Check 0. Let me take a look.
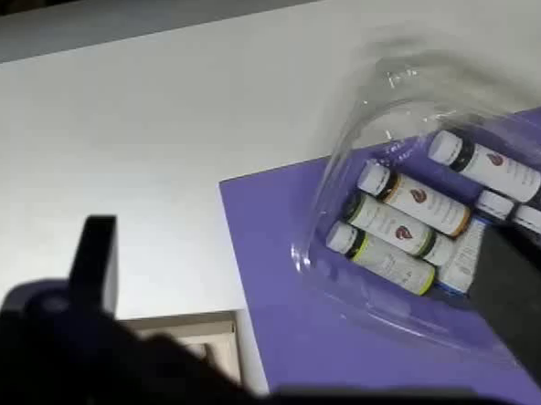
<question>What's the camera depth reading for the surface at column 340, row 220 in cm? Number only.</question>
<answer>49.8</answer>
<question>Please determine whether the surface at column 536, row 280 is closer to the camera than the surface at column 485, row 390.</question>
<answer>yes</answer>
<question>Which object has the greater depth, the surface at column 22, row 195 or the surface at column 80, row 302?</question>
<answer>surface at column 22, row 195</answer>
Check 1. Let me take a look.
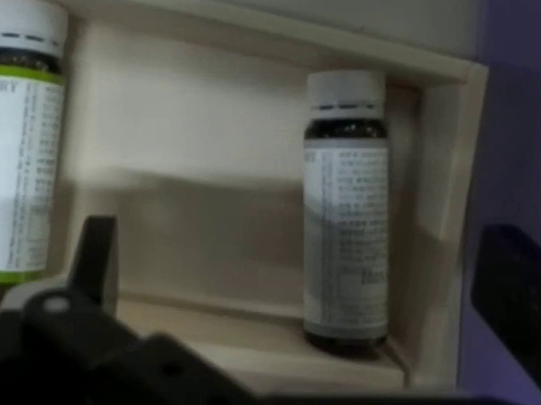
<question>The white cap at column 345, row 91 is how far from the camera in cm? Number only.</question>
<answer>19.2</answer>
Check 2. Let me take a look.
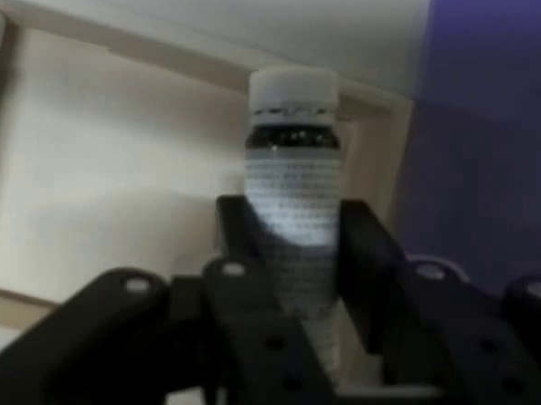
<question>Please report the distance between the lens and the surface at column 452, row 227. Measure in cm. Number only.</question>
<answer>22.7</answer>
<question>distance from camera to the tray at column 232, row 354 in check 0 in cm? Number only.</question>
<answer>50.9</answer>
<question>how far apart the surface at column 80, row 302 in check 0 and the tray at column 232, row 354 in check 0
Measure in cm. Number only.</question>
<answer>40.6</answer>
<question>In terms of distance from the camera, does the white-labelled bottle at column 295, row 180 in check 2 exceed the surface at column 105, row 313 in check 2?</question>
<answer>yes</answer>
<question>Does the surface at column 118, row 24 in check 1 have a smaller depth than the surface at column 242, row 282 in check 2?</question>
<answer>no</answer>
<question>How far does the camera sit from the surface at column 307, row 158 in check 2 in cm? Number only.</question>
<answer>15.5</answer>
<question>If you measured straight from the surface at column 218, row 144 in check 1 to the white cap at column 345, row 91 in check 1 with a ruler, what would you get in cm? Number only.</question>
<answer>4.0</answer>
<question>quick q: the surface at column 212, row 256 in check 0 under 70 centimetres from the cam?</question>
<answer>yes</answer>
